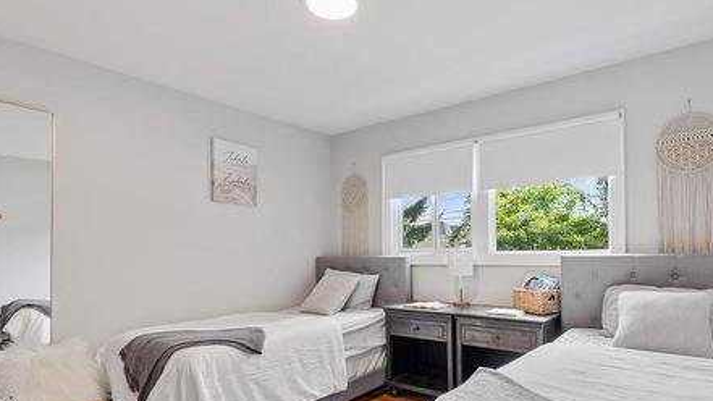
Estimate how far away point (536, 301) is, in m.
2.803
